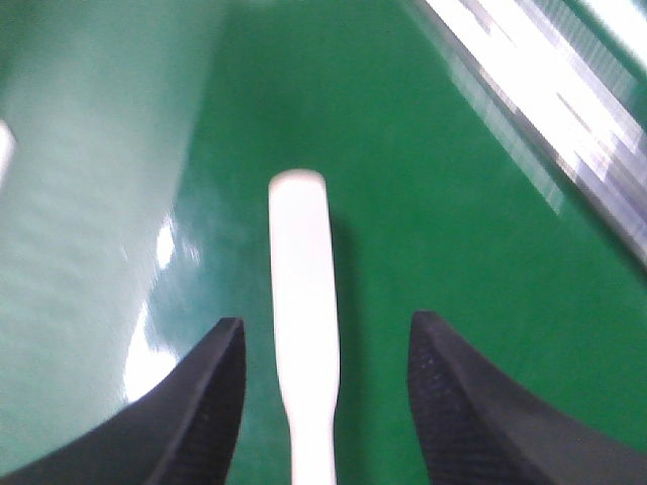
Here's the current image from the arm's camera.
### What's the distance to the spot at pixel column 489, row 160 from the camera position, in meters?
Approximately 0.413 m.

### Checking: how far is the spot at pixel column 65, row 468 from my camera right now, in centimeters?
Approximately 6.2 cm.

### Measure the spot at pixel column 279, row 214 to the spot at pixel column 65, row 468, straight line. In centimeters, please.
Approximately 26.7 cm.

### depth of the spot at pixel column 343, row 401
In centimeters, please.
Approximately 34.1 cm.

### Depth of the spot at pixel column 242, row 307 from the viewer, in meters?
Approximately 0.362 m.

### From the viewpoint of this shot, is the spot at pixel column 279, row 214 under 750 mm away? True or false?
True.

